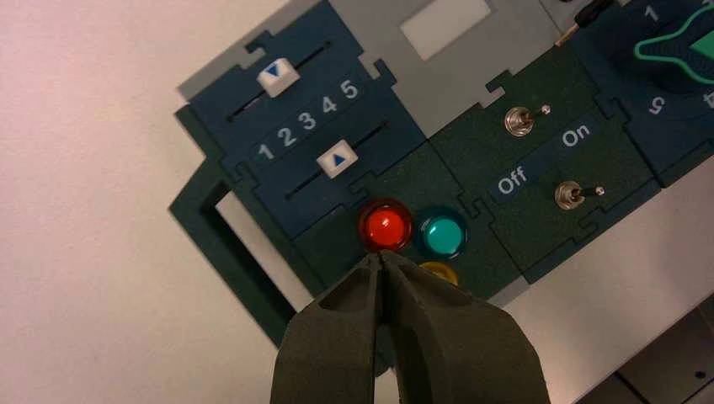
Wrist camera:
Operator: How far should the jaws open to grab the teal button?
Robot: 2 centimeters.
